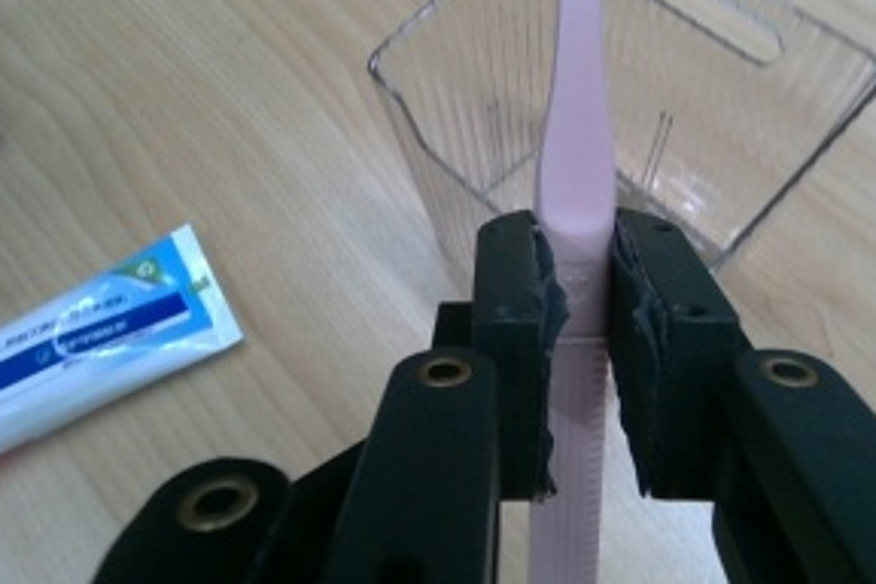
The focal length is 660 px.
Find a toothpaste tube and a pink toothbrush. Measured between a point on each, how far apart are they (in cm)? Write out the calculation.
Toothpaste tube: pixel (144, 320), depth ≈ 24.8 cm
Pink toothbrush: pixel (576, 159), depth ≈ 9.3 cm
Gap in the image plane ≈ 15.5 cm
Depth gap = 24.8 − 9.3 = 15.5 cm
Total distance = √(gap in the image plane² + depth gap²) = √(15.5² + 15.5²) = 21.9 cm
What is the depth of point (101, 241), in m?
0.281
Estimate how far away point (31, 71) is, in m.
0.328
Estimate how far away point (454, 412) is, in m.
0.065
